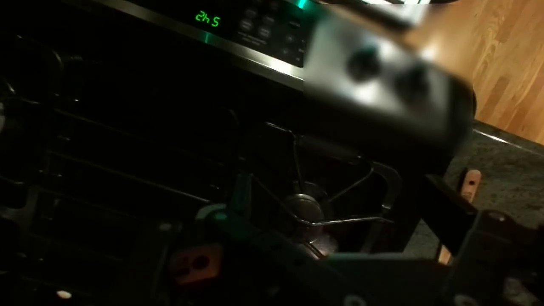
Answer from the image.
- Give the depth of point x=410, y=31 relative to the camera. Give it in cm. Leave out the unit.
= 46.9
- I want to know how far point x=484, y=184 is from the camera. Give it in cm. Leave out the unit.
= 47.0
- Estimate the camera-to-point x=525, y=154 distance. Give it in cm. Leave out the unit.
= 46.2
